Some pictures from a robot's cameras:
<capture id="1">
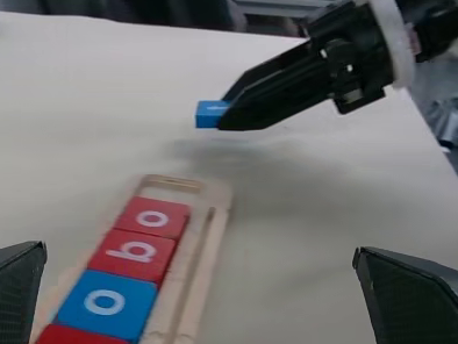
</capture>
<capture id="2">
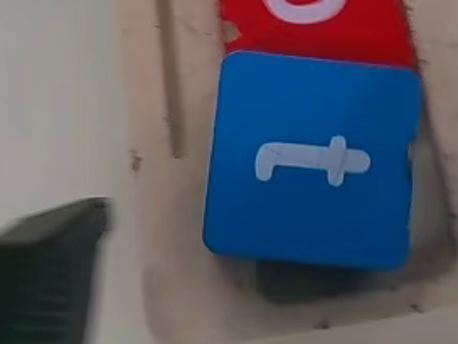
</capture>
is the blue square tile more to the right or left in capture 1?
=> Left.
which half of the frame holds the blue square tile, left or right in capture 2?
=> Right.
